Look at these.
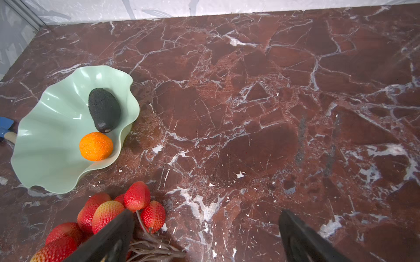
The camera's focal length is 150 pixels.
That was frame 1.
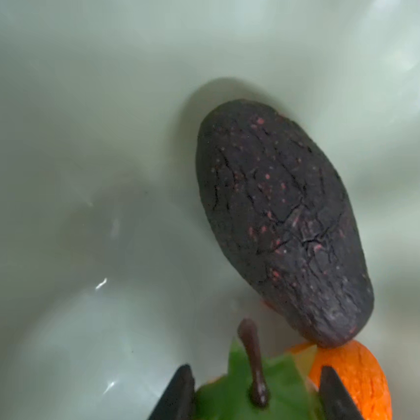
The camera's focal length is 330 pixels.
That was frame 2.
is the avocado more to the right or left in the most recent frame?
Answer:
right
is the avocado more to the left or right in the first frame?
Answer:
left
